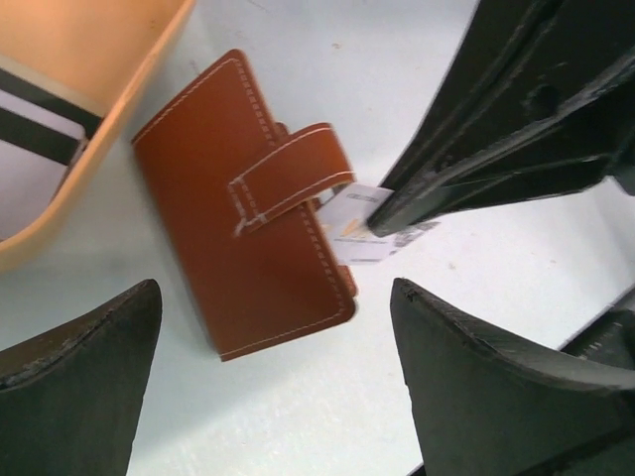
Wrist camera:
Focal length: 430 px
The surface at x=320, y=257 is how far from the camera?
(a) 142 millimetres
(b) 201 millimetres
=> a
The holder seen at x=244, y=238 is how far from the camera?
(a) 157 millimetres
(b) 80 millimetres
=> a
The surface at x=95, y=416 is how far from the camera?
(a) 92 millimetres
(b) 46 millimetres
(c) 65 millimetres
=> a
